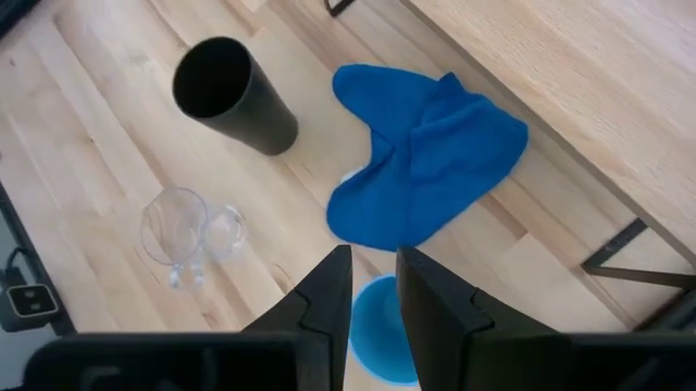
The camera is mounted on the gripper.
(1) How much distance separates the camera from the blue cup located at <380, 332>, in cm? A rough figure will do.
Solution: about 34 cm
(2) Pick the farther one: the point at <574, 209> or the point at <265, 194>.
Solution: the point at <265, 194>
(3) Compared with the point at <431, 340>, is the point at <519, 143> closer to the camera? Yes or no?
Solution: no
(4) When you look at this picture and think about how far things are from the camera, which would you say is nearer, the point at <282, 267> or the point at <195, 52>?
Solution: the point at <195, 52>
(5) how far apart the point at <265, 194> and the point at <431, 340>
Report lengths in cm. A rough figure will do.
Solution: about 34 cm
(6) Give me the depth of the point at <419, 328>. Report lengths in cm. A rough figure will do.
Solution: about 9 cm
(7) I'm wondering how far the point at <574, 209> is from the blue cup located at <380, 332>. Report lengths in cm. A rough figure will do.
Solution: about 22 cm
